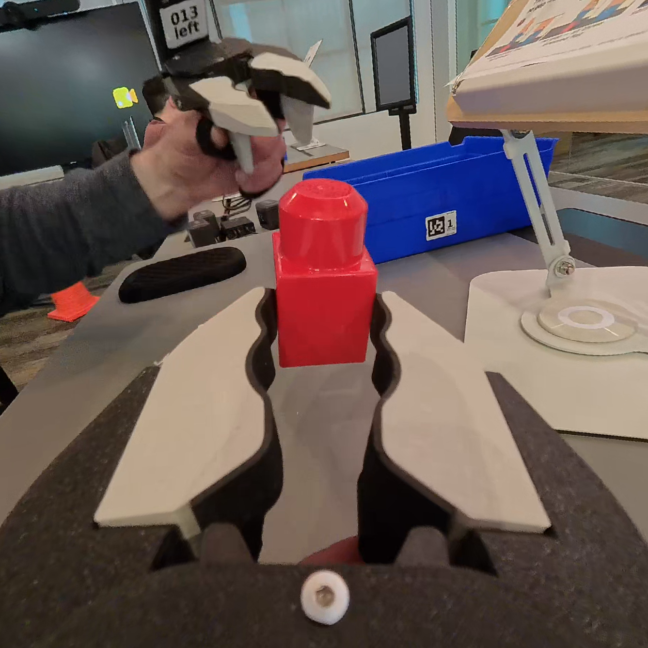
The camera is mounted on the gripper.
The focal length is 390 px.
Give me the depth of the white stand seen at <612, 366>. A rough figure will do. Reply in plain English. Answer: Roughly 25 cm from the viewpoint.
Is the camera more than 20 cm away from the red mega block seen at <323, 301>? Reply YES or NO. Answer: NO
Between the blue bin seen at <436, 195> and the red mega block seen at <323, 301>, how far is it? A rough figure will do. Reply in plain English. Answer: Just about 39 cm.
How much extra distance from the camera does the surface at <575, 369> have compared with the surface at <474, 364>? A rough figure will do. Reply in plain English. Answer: Roughly 16 cm farther from the camera.
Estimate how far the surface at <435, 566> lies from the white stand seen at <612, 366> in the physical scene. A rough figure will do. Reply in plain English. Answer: Close to 26 cm.
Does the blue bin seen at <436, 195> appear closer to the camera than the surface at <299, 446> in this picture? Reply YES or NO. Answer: NO
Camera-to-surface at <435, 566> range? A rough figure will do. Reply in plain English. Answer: It's roughly 5 cm from the lens.
